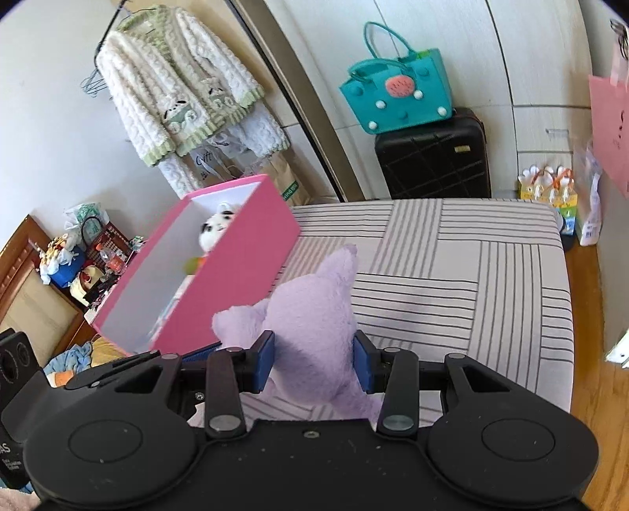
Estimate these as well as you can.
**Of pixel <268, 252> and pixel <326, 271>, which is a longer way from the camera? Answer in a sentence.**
Pixel <268, 252> is further.

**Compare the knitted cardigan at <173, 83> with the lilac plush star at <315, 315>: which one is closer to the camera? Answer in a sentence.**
The lilac plush star is in front.

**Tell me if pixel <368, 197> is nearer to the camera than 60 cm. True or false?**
false

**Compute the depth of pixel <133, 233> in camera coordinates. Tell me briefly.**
Approximately 142.7 cm.

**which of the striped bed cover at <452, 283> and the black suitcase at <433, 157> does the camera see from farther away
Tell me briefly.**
the black suitcase

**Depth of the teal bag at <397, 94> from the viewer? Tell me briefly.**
Close to 70.4 cm.

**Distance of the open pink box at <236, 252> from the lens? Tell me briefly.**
34.3 cm or so.

